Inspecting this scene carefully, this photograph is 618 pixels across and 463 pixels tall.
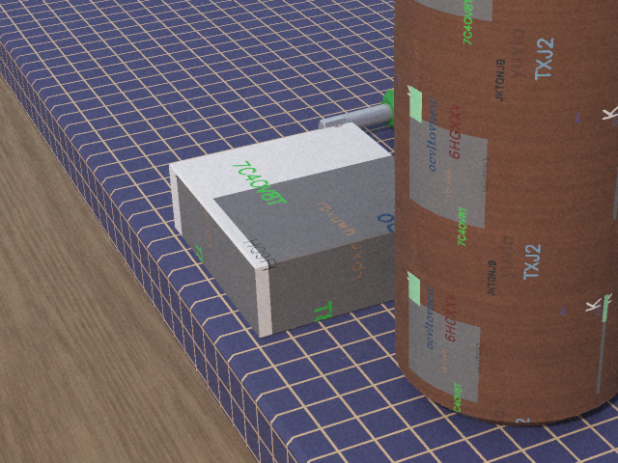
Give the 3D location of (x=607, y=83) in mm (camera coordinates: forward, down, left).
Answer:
(311, -36, -73)

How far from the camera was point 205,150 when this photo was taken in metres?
0.53

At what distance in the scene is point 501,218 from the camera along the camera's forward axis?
32.8cm

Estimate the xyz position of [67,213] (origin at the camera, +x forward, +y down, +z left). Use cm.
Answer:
(198.8, -2.8, 37.8)

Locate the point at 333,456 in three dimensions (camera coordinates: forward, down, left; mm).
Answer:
(358, 64, -7)

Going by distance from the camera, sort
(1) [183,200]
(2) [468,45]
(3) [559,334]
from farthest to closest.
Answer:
(1) [183,200]
(3) [559,334]
(2) [468,45]

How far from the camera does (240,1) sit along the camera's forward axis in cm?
69.2

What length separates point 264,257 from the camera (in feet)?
1.32

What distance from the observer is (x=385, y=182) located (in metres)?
0.44

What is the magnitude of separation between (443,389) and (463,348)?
0.058 feet

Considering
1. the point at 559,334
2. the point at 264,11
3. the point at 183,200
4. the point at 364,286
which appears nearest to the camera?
the point at 559,334

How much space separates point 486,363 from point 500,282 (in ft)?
0.09

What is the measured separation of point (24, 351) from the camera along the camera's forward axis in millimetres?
1664

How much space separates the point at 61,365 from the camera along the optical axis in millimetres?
1634

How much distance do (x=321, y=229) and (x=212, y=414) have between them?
114.7cm

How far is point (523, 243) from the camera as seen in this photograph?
0.33 m

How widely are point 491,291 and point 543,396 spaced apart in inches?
1.47

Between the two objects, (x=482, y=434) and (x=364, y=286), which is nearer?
(x=482, y=434)

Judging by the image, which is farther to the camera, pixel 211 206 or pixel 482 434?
pixel 211 206

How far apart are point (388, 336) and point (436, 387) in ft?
0.15

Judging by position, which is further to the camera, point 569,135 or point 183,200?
point 183,200

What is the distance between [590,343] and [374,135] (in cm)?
20.8

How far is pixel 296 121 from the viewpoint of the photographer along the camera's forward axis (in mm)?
555
